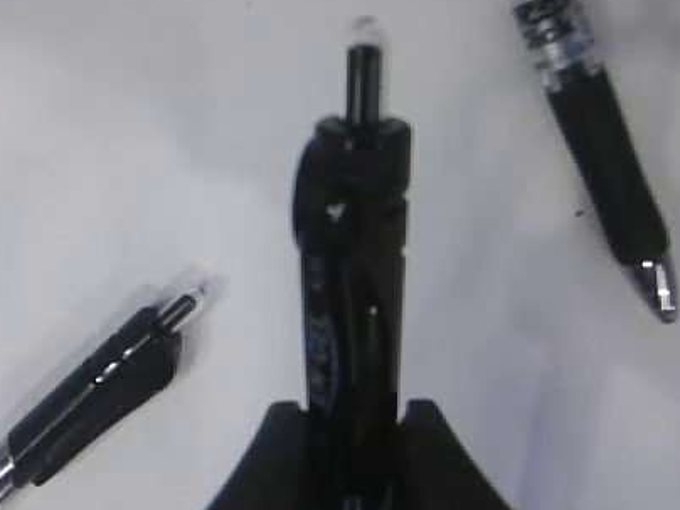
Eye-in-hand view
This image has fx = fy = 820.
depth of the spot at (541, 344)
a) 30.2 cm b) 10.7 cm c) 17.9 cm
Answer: c
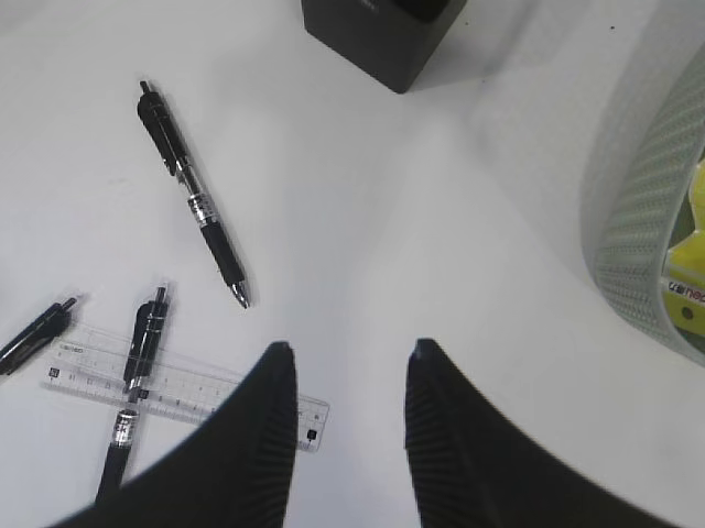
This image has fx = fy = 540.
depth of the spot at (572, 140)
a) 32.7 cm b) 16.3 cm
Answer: a
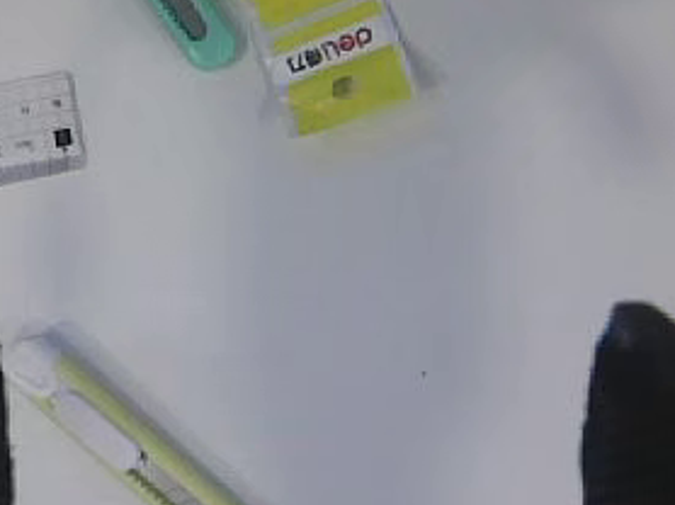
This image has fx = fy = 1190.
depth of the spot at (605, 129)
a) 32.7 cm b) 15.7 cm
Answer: a
